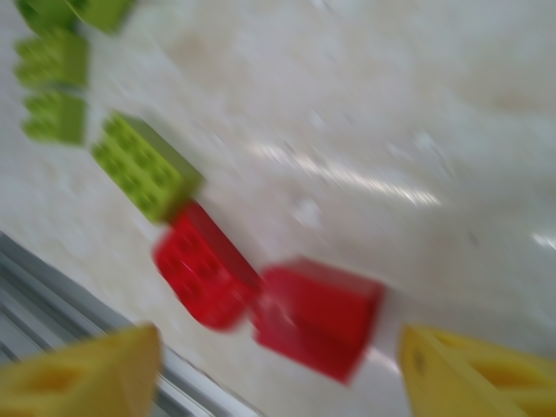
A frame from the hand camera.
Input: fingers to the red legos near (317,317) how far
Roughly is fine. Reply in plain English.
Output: 3 centimetres.
